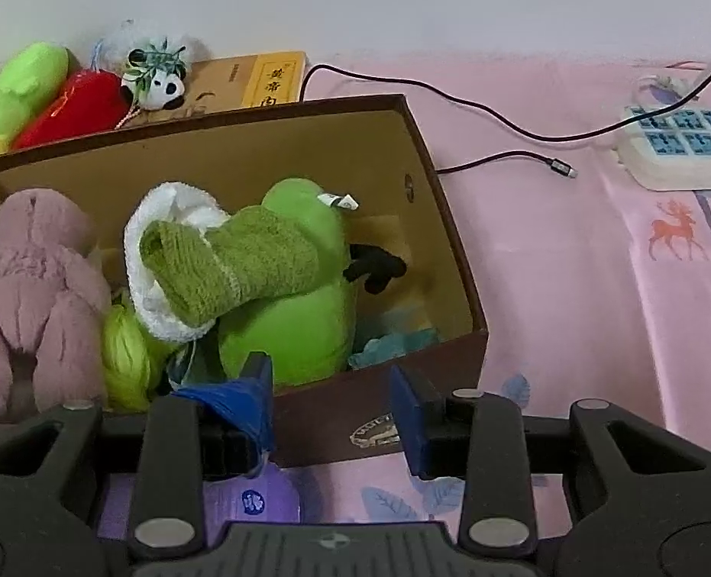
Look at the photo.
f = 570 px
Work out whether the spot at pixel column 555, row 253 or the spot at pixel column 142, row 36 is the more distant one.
the spot at pixel column 142, row 36

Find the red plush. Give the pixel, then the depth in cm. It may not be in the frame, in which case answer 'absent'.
column 85, row 106, 50 centimetres

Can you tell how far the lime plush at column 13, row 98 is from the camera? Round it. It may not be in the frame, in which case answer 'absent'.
48 centimetres

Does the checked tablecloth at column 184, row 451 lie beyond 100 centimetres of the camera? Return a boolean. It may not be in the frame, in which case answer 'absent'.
absent

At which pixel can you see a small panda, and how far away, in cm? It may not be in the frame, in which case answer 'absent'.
column 162, row 87, 53 centimetres

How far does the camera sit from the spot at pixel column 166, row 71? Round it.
53 centimetres

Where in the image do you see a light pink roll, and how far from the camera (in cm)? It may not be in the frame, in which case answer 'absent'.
absent

